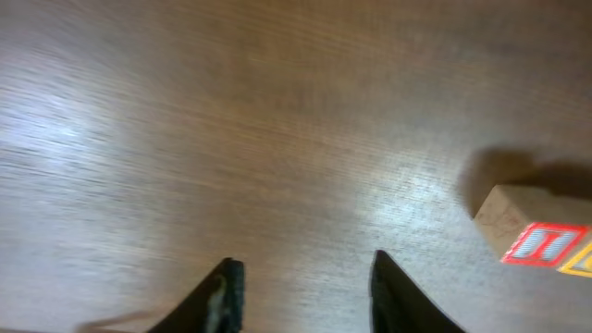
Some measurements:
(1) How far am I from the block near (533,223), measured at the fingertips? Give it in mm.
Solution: Around 123 millimetres, I'd say.
